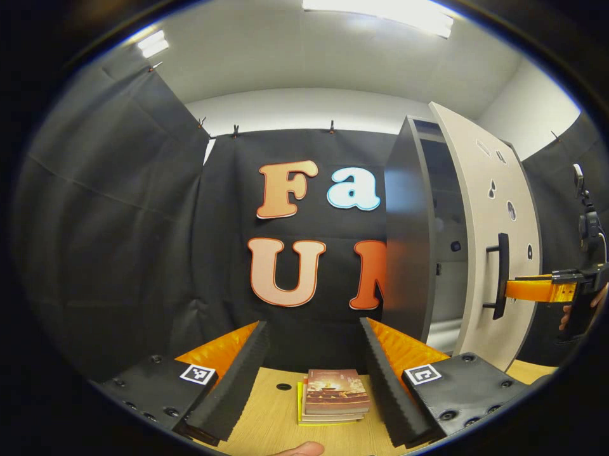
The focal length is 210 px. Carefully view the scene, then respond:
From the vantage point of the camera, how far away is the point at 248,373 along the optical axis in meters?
0.087

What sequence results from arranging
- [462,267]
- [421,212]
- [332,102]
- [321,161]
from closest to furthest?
[421,212] < [462,267] < [321,161] < [332,102]

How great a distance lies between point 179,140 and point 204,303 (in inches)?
32.54

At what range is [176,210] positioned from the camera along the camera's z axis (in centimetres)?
73.9

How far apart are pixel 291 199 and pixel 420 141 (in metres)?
0.577

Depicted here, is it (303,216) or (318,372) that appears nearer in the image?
(318,372)

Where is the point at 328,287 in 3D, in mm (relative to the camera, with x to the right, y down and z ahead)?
(86, 252, 715)

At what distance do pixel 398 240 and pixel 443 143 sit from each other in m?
0.330

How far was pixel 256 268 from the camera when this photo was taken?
77.7 centimetres

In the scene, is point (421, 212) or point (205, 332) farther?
point (205, 332)

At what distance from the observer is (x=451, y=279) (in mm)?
520

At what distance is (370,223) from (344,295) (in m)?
0.326

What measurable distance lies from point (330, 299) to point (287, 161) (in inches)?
28.20

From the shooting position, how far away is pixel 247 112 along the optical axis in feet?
5.693

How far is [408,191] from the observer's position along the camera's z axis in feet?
1.430

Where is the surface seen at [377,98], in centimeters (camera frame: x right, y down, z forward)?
(79.9, -166.2, 172.6)

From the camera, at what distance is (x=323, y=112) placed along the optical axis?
1.700 meters

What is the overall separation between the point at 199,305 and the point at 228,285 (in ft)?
0.573

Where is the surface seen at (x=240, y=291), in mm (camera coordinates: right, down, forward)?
(-274, 302, 789)

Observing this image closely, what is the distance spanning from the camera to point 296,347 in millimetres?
685

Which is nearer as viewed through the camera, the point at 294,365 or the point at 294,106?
the point at 294,365

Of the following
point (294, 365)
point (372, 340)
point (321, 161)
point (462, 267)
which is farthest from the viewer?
point (321, 161)

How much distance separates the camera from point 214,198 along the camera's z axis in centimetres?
85.9
